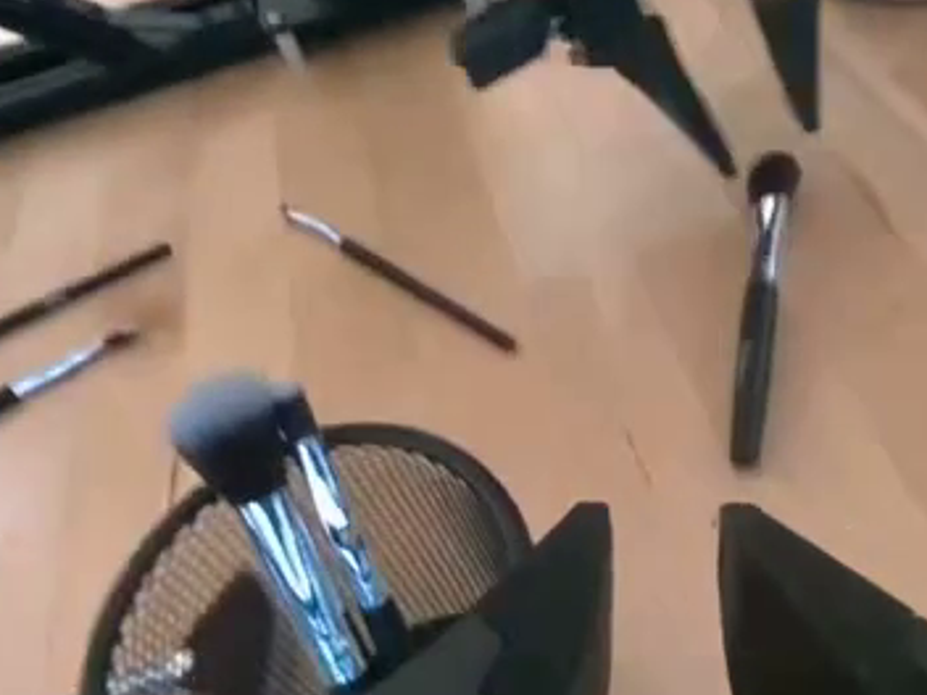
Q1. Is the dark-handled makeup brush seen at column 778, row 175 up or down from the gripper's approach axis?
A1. The gripper should go up.

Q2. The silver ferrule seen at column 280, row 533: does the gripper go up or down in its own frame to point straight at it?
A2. It's down.

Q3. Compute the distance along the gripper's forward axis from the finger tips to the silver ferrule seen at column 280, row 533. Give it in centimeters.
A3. Close to 5.9 centimeters.

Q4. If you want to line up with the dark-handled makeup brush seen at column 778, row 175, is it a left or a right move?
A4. Right, that's it.

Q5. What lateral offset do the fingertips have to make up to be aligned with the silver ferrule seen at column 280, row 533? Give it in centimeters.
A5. 7.5 centimeters to the left, approximately.

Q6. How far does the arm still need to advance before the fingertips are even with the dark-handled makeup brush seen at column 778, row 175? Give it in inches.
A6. Roughly 10.4 inches.

